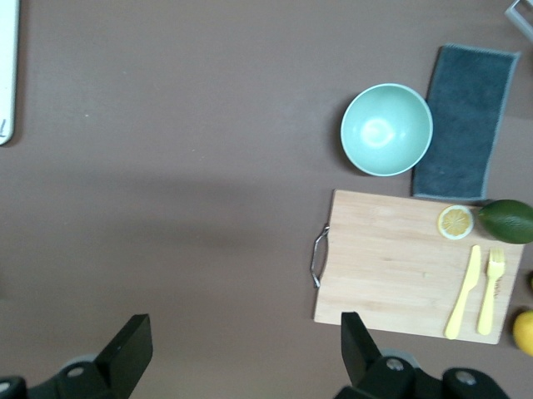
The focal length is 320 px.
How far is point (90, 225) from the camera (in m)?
0.554
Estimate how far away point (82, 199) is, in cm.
54.7
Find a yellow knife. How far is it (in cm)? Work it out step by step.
Location: (475, 265)
Edge pixels: (450, 338), (480, 248)
Span in pixels = sqrt((480 - 450)^2 + (338 - 248)^2) = 95 px
Physical span: about 16.7 cm
Distance = focal length * physical span / span in pixels = 320 * 16.7 / 95 = 56.3 cm
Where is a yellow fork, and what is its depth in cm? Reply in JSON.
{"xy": [496, 258], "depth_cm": 53.4}
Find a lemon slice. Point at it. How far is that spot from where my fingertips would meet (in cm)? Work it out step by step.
Where the fingertips would meet: pixel (247, 317), depth: about 16.4 cm
Lemon slice: pixel (455, 219), depth: about 52.6 cm
Ahead = object depth - fingertip depth = 52.6 - 16.4 = 36.2 cm
Right of the fingertips: about 31.9 cm
Down from the fingertips: about -2.8 cm
Straight-line distance = sqrt(ahead^2 + right^2 + down^2) = sqrt(36.2^2 + 31.9^2 + (-2.8)^2) = 48.3 cm
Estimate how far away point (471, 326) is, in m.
0.559
